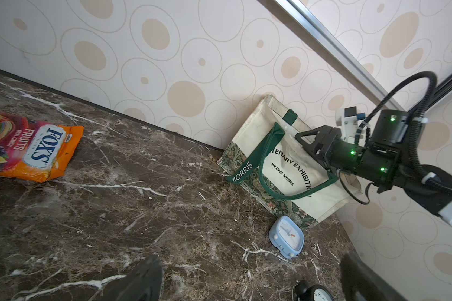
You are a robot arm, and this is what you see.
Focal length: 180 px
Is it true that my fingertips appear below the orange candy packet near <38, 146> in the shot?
Yes.
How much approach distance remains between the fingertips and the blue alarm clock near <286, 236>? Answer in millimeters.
Approximately 296 mm.
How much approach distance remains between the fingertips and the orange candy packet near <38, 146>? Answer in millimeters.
Approximately 219 mm.
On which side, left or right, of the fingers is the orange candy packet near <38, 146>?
Left.
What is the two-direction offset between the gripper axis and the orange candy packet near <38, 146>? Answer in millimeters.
354 mm to the left; 26 mm down.
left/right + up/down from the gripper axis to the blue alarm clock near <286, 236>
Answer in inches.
3.9 in to the right; 12.1 in down.
